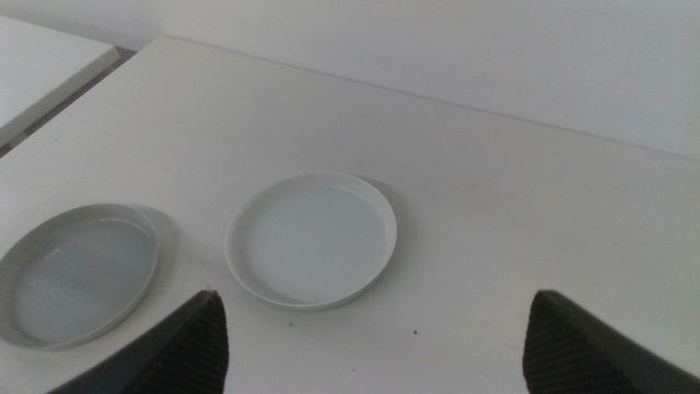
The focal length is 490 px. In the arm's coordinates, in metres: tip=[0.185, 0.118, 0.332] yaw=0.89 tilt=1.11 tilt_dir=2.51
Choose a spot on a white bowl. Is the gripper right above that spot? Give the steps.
White bowl: pixel (312, 238)
Spot straight below the gripper: below the picture
Gap right in the picture ≈ -0.083 m
Gap up in the picture ≈ 0.290 m
Picture right, in the arm's axes = (cos(yaw), sin(yaw)) = (cos(0.89), sin(0.89)) = (0.629, 0.777)
Picture up, in the arm's axes = (-sin(yaw), cos(yaw)) = (-0.777, 0.629)
Move = gap right × picture right + gap up × picture up = -0.083 × (0.629, 0.777) + 0.290 × (-0.777, 0.629) = (-0.278, 0.118) m
New position = tip + move = (0.185, 0.118) + (-0.278, 0.118) = (-0.093, 0.236) m
Length of the move = √((-0.278)² + 0.118²) = 0.302 m
Lined up (within 0.02 m)? 0.302 ≥ 0.02, so no
